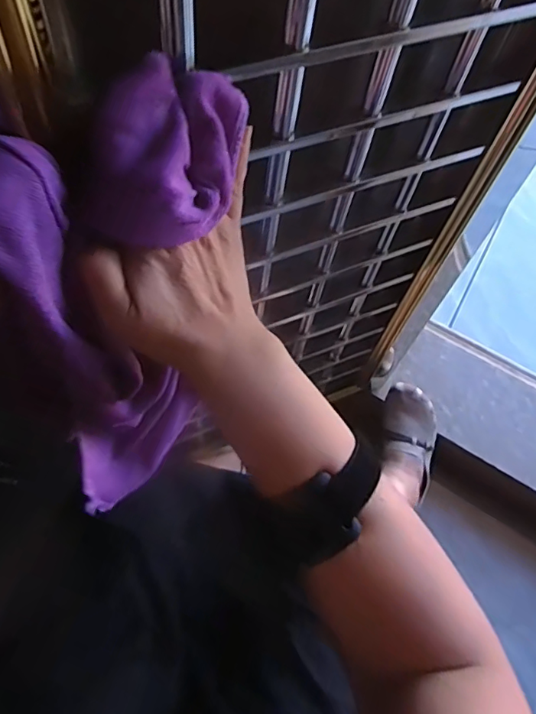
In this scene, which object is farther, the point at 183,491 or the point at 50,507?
the point at 183,491

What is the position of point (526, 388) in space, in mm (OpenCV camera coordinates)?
(478, 46, 1016)

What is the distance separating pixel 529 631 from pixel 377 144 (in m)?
0.93

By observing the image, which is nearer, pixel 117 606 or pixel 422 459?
pixel 117 606

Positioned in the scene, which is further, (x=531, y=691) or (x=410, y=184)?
(x=531, y=691)

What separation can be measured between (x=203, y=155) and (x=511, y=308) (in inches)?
53.15

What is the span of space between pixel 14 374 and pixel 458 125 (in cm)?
39.5

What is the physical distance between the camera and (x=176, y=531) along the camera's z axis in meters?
0.52

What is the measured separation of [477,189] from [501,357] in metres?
0.66

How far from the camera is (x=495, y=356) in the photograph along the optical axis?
1055mm

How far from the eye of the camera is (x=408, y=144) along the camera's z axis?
387mm

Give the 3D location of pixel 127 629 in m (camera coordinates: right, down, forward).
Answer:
(-0.122, 0.224, 0.481)

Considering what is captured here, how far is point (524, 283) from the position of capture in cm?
139.7

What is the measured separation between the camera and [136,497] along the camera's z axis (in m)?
0.50

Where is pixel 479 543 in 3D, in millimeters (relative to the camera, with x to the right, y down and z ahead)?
(375, 316, 1023)

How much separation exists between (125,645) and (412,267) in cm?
45.6

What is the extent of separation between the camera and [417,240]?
533 mm

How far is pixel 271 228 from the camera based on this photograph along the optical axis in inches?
15.97

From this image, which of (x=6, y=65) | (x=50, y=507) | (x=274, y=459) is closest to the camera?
(x=6, y=65)

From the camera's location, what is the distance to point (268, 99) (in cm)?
29.1

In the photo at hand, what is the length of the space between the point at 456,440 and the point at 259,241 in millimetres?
684

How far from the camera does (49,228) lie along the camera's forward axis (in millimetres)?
230

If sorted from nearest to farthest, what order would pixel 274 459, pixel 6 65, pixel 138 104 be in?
pixel 6 65 → pixel 138 104 → pixel 274 459
